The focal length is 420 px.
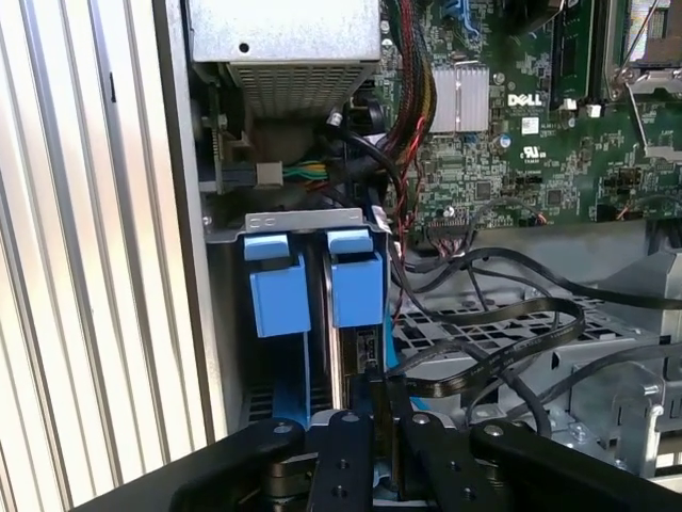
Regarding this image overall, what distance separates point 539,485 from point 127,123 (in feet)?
0.986

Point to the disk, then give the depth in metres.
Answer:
[355, 319], 0.168 metres

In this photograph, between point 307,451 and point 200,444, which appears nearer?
point 307,451

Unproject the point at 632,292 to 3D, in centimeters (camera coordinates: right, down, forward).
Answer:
(19.5, 2.1, 27.9)

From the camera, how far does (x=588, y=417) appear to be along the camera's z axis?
244mm

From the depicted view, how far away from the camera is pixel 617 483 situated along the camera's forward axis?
7.9cm

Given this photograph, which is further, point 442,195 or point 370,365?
point 442,195

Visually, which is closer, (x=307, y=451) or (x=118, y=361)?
(x=307, y=451)

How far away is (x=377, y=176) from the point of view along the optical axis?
0.803 feet

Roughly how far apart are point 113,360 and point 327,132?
0.222 meters

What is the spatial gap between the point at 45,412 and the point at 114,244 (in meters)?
0.132

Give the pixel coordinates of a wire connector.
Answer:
(371,372)

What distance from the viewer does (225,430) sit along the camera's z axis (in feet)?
0.516

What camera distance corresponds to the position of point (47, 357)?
0.293 metres

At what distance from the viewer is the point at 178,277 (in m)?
0.301

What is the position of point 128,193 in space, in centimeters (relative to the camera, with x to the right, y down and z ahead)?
(-14.5, -4.6, 28.7)

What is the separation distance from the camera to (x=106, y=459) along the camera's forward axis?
311mm

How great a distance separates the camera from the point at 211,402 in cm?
15.4

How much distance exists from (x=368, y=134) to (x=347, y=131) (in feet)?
0.157
